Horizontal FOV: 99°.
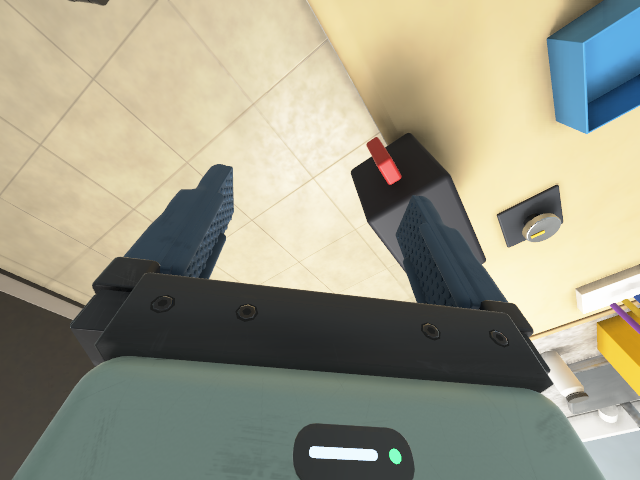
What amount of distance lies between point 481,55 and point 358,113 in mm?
937

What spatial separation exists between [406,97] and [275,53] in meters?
0.915

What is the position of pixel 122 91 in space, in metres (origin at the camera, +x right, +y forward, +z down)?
(-0.828, 1.148, -0.622)

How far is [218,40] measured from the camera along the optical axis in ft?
3.484

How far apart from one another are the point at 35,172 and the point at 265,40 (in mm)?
1290

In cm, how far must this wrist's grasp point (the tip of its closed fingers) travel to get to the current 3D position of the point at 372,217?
23.3

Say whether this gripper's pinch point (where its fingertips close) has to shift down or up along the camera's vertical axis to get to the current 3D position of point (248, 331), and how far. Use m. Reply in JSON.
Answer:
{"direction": "down", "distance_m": 0.039}

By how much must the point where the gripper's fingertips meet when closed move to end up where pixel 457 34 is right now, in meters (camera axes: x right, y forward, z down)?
(0.188, 0.225, -0.262)

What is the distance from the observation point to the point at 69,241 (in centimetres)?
161.8

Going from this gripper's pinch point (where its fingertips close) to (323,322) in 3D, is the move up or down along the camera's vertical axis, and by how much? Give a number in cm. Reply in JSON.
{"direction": "down", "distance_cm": 3.9}

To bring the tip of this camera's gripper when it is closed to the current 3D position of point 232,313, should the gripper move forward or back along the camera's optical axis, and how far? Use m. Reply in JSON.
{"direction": "back", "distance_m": 0.092}

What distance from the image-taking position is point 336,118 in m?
1.280

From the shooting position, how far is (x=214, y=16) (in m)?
1.015

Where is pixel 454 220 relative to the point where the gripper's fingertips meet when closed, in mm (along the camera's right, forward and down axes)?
(187, 230, -7)

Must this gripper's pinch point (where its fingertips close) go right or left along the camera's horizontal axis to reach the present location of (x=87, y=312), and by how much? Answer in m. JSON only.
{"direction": "left", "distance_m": 0.056}

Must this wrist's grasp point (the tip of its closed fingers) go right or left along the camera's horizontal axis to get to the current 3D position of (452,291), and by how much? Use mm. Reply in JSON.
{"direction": "right", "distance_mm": 46}

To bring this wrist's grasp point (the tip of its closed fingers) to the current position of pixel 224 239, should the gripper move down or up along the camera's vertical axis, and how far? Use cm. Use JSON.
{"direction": "down", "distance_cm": 2.0}

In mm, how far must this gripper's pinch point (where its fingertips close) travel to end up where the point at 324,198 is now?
1420

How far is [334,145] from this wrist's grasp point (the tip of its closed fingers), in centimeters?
129.3

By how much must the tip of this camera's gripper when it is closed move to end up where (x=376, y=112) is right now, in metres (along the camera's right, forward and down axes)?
(0.091, 0.293, -0.187)
